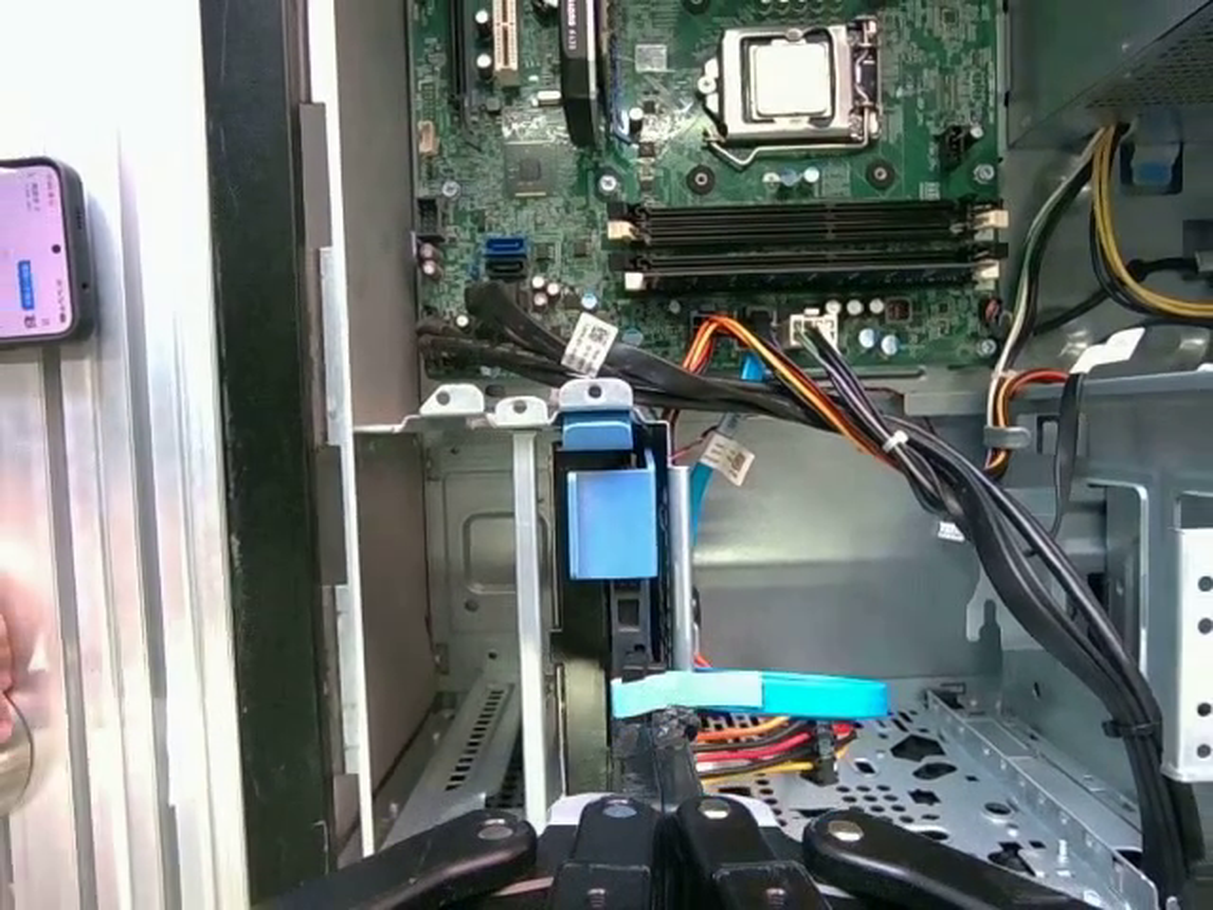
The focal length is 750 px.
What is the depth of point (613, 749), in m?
0.188
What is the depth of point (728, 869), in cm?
9.2
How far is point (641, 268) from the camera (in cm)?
30.2
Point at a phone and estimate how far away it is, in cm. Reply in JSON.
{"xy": [35, 251], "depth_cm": 32.3}
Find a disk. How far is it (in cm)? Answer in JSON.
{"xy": [615, 516], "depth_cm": 18.1}
